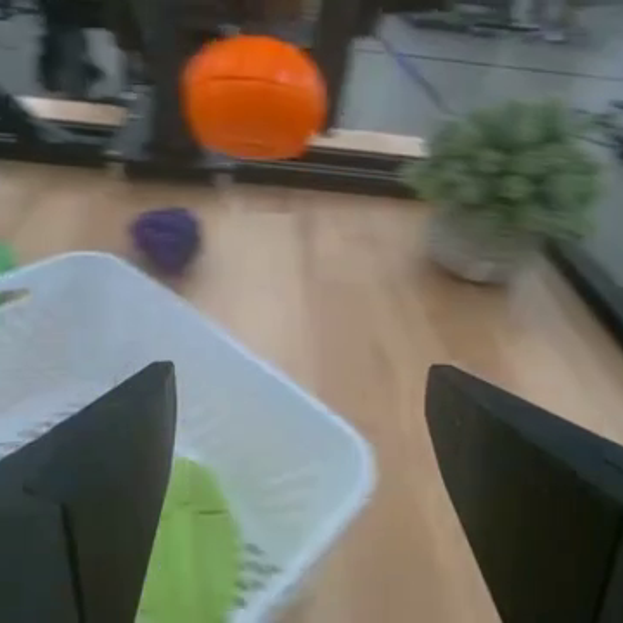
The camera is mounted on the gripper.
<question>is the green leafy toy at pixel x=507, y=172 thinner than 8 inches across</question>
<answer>Yes</answer>
